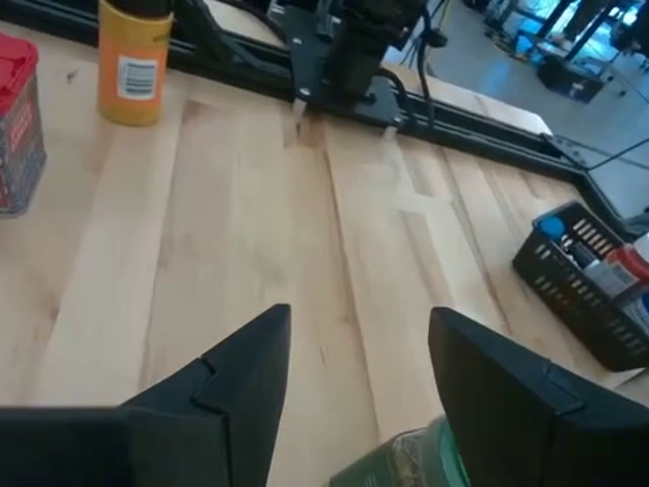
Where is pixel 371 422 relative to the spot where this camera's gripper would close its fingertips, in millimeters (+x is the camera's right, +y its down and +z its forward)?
(17, 89, 155)

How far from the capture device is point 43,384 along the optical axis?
0.21 meters

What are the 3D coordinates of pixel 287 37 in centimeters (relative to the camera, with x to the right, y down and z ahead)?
(-4.3, -23.7, 50.5)

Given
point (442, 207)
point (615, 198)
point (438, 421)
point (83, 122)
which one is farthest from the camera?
point (615, 198)

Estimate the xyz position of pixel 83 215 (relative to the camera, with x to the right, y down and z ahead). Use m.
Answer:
(-0.154, -0.018, 0.280)

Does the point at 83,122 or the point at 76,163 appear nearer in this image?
the point at 76,163

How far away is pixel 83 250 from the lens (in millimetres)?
264

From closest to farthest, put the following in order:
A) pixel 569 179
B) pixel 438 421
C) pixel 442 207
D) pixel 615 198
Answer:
pixel 438 421, pixel 442 207, pixel 569 179, pixel 615 198

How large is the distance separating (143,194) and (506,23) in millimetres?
4978

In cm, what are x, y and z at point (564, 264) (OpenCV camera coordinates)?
(20.7, 1.8, 37.4)

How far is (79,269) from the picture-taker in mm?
256

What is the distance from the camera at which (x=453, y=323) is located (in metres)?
0.09

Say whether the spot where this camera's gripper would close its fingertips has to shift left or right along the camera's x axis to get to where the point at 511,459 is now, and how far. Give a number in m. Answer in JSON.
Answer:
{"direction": "right", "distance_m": 0.018}

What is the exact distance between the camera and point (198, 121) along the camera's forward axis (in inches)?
15.10

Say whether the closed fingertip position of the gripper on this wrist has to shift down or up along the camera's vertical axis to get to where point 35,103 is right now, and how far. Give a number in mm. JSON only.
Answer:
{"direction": "up", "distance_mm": 102}

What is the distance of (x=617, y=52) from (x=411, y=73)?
5.00 m

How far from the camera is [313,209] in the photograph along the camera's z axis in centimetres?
36.8

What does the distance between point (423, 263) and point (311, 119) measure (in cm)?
19.2

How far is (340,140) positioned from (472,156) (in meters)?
0.19

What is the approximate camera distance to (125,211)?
0.29 m

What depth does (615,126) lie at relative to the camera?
388.5 centimetres

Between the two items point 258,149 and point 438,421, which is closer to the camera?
point 438,421

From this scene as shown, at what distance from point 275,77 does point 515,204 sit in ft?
1.00

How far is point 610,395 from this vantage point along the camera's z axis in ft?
0.20

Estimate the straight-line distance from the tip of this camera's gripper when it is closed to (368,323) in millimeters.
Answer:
208

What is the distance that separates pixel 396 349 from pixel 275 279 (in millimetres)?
98
